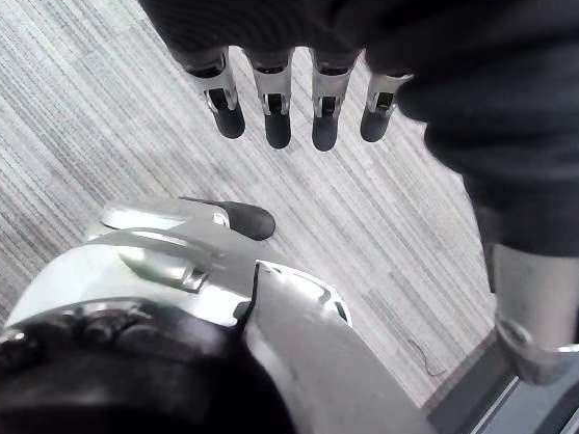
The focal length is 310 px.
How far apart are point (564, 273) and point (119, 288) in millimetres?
127

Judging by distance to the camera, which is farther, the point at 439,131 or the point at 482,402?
the point at 482,402

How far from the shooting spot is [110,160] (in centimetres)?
53.0

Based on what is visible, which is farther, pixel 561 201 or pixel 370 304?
pixel 370 304

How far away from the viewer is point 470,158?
0.207 feet

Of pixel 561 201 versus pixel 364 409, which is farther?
pixel 364 409

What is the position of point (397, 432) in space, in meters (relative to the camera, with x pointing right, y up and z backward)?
(0.029, -0.057, -0.082)

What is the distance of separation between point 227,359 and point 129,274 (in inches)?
2.06

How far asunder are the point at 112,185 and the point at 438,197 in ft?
1.943

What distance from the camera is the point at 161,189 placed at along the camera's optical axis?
54.0 cm

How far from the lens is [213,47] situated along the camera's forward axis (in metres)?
0.101

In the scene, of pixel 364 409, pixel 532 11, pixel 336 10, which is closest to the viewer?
pixel 532 11

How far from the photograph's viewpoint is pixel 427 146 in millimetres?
75

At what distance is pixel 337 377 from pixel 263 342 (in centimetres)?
2.4

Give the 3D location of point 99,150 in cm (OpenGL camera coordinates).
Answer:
(-29.9, 10.6, -52.8)

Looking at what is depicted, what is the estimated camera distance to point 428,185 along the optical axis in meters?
0.623

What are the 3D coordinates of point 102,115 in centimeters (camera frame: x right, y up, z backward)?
(-29.6, 16.1, -53.0)

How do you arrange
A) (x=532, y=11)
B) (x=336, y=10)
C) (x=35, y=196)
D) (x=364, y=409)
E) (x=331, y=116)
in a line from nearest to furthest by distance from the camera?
(x=532, y=11) → (x=336, y=10) → (x=364, y=409) → (x=331, y=116) → (x=35, y=196)

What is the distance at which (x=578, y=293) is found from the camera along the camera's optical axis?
0.223 feet

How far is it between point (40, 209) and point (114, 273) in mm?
506

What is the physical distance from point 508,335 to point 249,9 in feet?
0.359

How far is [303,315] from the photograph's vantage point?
114 millimetres

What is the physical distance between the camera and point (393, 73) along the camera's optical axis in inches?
2.74
